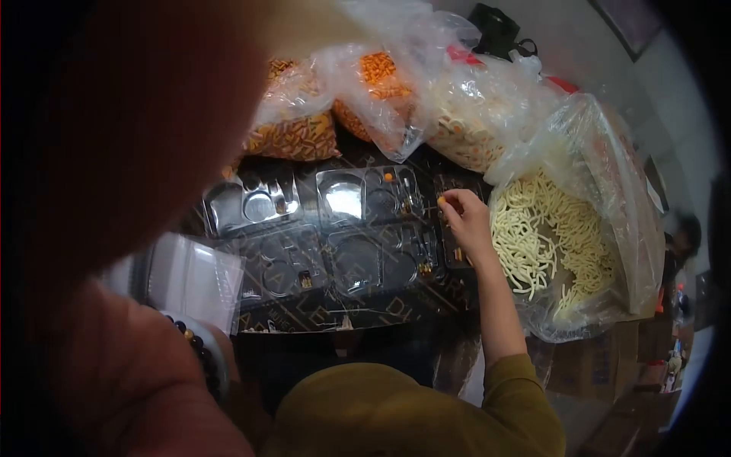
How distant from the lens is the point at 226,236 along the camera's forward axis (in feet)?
1.240

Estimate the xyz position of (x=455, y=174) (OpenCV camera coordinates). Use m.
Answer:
(0.195, -0.132, 0.499)

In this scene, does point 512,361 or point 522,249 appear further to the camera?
point 522,249

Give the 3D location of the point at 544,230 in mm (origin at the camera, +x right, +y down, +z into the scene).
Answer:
(457, -4, 488)

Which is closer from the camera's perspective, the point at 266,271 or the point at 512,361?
the point at 512,361

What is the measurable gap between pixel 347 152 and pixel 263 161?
0.180 m

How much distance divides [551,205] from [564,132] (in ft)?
0.757

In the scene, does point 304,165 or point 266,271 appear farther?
point 304,165

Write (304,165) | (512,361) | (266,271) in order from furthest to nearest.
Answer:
1. (304,165)
2. (266,271)
3. (512,361)

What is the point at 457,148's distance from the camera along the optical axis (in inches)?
17.53

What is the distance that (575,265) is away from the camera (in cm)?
44.7

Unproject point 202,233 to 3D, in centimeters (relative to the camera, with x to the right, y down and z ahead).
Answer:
(-32.1, 0.3, 36.4)

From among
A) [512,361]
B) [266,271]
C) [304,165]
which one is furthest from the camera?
[304,165]

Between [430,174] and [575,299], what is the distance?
53.6 centimetres

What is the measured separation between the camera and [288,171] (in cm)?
41.8

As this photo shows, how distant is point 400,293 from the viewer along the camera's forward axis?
1.344 ft

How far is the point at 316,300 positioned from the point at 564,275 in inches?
24.78

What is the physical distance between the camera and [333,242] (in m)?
0.413

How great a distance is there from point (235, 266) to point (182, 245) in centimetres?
13.5

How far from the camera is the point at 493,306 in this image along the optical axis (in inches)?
12.54

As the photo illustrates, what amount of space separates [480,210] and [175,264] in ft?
1.851

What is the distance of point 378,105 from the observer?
35.3 cm

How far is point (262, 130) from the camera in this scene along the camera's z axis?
13.06 inches
